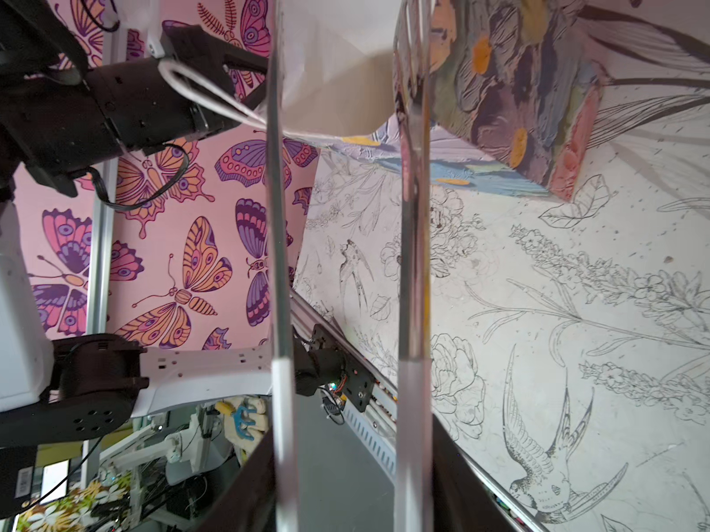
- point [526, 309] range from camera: 35.0 centimeters
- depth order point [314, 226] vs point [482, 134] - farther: Point [314, 226]
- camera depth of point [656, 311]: 26.8 centimeters
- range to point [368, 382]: 53.4 centimeters
